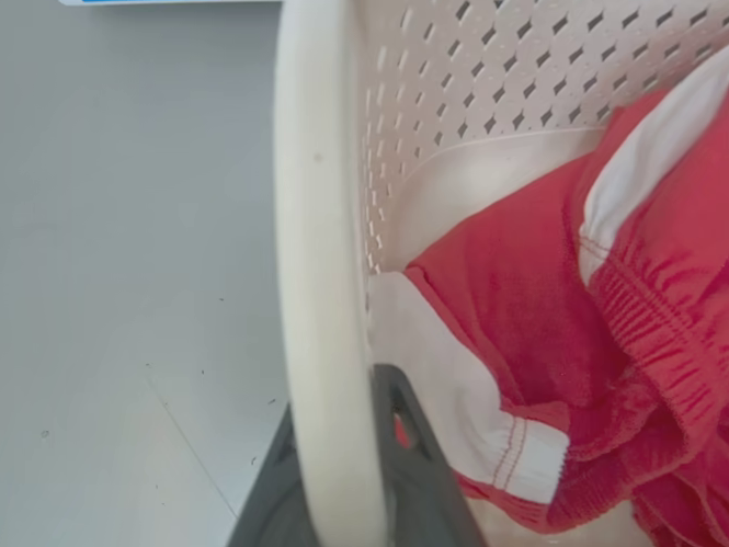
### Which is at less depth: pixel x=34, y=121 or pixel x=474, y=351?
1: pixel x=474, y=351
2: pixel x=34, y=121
1

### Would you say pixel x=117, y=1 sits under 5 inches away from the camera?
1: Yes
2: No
2

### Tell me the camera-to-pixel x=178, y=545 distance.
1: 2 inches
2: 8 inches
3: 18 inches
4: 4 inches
2

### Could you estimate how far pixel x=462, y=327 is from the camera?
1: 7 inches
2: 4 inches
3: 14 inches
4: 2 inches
1

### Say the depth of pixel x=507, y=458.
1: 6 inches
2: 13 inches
1

